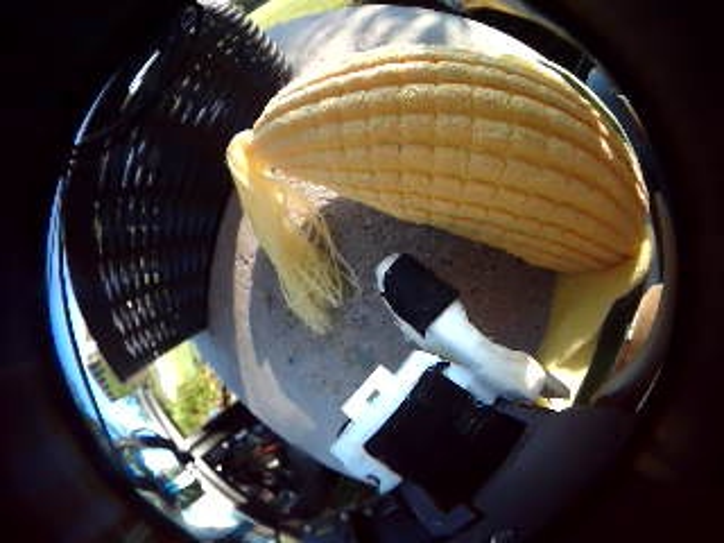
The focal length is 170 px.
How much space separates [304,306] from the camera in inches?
3.36

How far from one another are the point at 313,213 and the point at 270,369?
0.144 m

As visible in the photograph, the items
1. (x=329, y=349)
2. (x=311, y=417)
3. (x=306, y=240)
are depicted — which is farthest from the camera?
(x=311, y=417)

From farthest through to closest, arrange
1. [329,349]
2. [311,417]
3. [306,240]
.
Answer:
[311,417] → [329,349] → [306,240]

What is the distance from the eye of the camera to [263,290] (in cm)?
11.4

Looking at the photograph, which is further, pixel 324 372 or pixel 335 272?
pixel 324 372

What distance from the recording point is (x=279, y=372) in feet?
0.420

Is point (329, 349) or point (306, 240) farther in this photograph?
point (329, 349)

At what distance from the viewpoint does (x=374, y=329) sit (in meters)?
0.091

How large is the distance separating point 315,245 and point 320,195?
28mm

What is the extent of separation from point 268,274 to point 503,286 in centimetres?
13.9

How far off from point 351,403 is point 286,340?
6.9 cm

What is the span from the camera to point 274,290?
110mm

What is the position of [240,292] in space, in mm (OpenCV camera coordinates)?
(-99, 22, 124)

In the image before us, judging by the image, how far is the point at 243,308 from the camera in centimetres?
12.7

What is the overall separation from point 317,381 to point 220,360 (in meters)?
0.186

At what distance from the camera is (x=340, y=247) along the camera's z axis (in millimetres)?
89

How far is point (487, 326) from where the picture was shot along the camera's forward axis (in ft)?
0.235

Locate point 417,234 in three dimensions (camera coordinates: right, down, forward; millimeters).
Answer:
(26, -15, 77)

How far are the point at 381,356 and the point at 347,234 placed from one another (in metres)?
0.072

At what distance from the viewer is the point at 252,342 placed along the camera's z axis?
133mm

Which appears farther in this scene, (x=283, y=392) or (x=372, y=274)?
(x=283, y=392)

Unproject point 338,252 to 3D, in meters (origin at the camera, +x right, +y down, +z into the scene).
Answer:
(-0.012, -0.007, 0.089)
